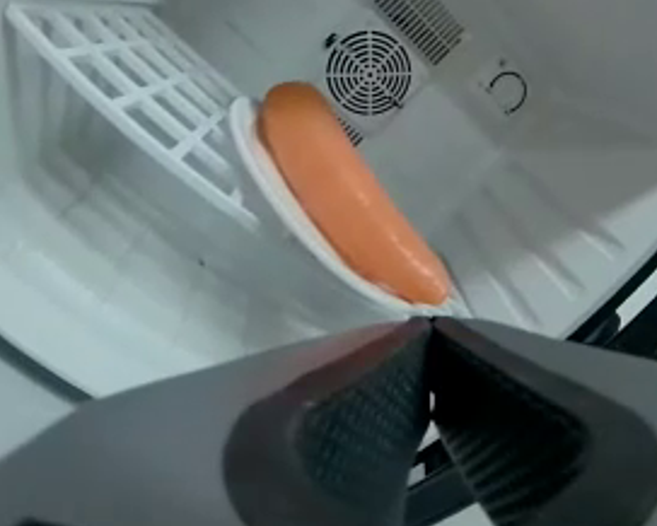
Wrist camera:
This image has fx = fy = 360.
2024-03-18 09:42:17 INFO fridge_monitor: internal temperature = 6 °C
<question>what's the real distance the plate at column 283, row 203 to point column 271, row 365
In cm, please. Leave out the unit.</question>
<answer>12.2</answer>
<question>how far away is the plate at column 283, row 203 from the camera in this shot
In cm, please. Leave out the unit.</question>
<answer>20.1</answer>
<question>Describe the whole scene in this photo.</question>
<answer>A dark gripper reaches into a white compartment that looks like the inside of a small fridge. Near the gripper's tips, an orange sausage-shaped item rests on a white plate. A white rack, a round vent and a dial are also visible.</answer>
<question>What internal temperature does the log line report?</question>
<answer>The log line reports an internal temperature of 6 °C.</answer>
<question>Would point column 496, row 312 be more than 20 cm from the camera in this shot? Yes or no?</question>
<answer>yes</answer>
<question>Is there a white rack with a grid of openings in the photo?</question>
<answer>Yes, there is a white rack with a grid of openings.</answer>
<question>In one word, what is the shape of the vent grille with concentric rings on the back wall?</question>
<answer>Round</answer>
